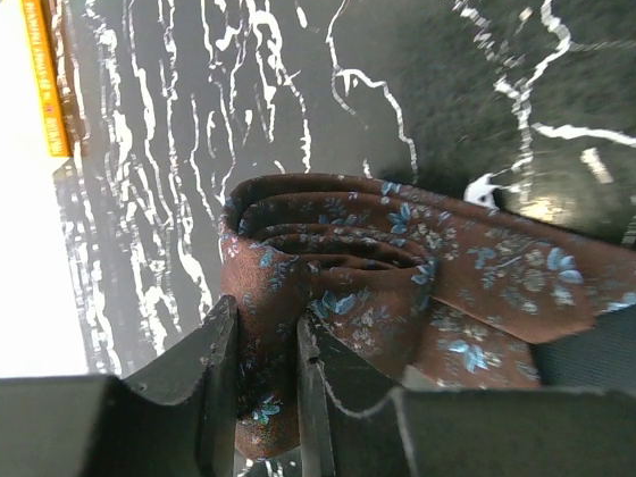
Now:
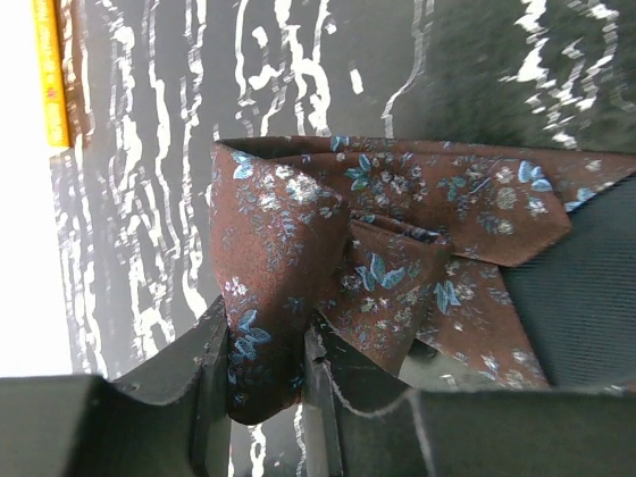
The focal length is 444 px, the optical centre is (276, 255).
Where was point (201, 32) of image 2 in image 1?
[172, 14]
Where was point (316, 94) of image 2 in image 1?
[271, 39]
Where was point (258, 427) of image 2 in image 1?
hidden
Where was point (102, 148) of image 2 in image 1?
[98, 147]
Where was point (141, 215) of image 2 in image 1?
[137, 199]
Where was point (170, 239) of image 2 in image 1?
[164, 212]
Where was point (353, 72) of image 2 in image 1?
[298, 9]
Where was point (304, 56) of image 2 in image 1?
[257, 8]
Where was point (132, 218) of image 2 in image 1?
[129, 205]
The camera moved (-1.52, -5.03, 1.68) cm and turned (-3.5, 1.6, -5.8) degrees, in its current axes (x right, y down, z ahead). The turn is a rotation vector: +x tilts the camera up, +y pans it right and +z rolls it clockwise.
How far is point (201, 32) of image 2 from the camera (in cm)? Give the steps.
In image 1: (172, 14)
Lens distortion: small
Without the rotation = (172, 14) rotated by (3.5, -1.6, 5.8) degrees = (182, -35)
Disparity in y = -35 − 32 = -67 px
Pixels from centre = -35 − 255 = -290 px
Depth = (focal length × move down − pixels from centre × move ahead) / disparity = (444 × (-5.03) − (-290) × 1.68) / (-67) = (-2233.32 − (-487.2)) / (-67) = -1746.12 / (-67) = 26.1 cm
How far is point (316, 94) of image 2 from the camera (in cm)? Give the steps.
In image 1: (271, 39)
Lens distortion: small
Without the rotation = (271, 39) rotated by (3.5, -1.6, 5.8) degrees = (282, 4)
Disparity in y = 4 − 94 = -90 px
Pixels from centre = 4 − 255 = -251 px
Depth = (focal length × move down − pixels from centre × move ahead) / disparity = (444 × (-5.03) − (-251) × 1.68) / (-90) = (-2233.32 − (-421.68)) / (-90) = -1811.64 / (-90) = 20.1 cm
